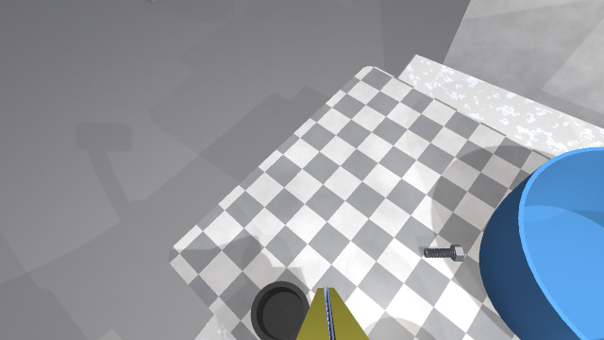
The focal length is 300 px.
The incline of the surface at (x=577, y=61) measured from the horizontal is 90 degrees.
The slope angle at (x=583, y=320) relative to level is 0 degrees.
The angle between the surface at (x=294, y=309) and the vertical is 90 degrees.
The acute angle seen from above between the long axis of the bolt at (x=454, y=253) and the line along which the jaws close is 1 degree.
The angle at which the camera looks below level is 61 degrees.
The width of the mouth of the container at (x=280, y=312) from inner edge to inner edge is 3.5 centimeters.
